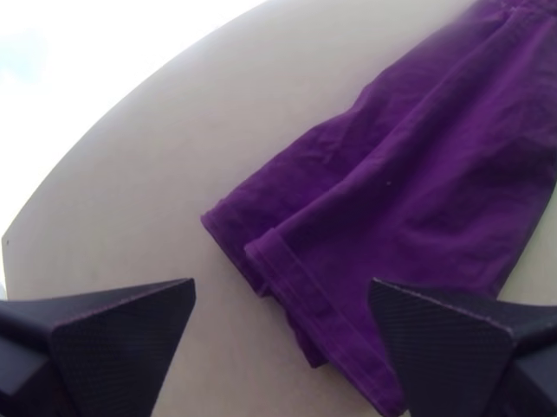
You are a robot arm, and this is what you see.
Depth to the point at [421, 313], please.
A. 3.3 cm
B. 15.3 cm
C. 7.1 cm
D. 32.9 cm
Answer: C
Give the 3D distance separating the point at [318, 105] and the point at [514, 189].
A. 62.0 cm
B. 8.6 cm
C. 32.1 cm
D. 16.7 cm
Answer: D
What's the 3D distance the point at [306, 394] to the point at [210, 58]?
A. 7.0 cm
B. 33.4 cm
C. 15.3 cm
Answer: B
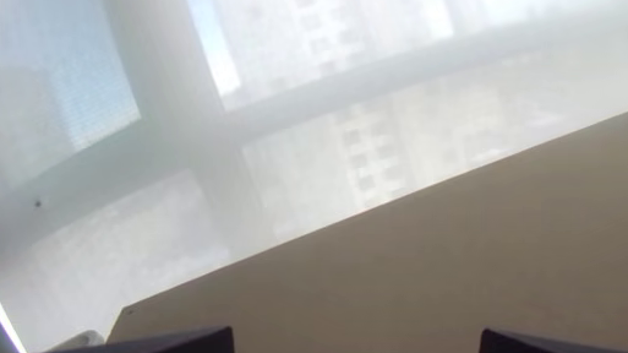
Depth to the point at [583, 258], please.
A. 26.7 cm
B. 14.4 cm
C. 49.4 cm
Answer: A
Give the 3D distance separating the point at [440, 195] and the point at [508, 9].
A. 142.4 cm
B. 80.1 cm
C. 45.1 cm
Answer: C
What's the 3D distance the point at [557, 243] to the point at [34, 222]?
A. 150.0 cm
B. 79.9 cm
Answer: B
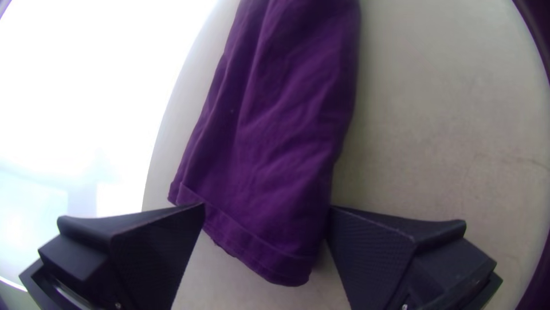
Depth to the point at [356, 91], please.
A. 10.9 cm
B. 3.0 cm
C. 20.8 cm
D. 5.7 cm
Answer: A
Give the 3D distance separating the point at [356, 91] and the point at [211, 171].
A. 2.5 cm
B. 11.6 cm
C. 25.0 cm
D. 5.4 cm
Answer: B
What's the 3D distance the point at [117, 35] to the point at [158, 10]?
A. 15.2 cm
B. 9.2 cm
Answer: A
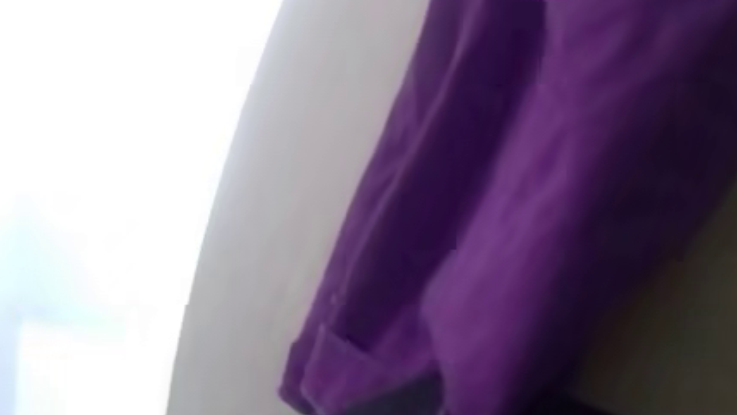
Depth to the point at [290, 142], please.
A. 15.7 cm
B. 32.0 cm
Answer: B
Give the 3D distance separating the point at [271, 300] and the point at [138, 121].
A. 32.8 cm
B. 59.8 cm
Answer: A
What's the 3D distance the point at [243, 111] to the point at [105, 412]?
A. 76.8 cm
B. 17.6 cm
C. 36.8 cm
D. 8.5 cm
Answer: C
